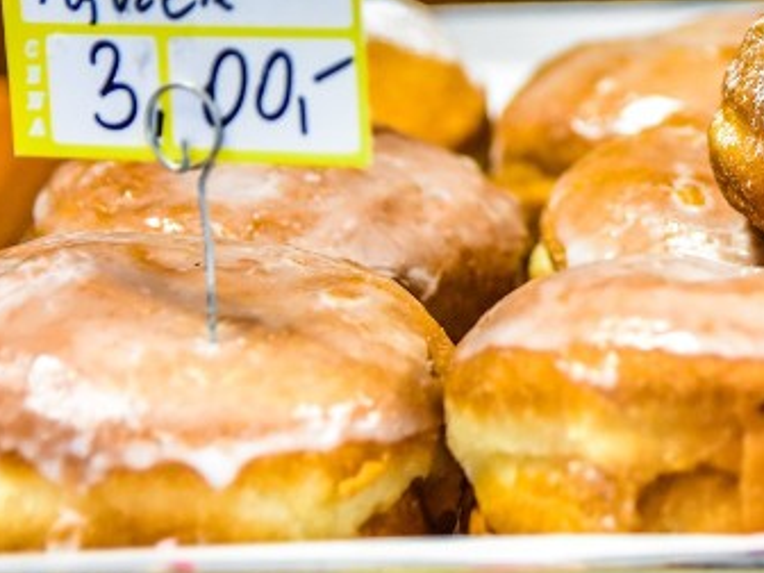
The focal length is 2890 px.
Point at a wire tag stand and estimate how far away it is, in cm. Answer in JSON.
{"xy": [203, 180], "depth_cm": 47.7}
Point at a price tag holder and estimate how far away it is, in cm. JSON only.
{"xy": [187, 30], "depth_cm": 48.9}
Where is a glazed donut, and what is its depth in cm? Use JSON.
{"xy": [151, 403], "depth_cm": 45.7}
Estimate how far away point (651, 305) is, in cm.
46.4
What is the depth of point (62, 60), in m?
0.498
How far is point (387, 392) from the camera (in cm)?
47.3
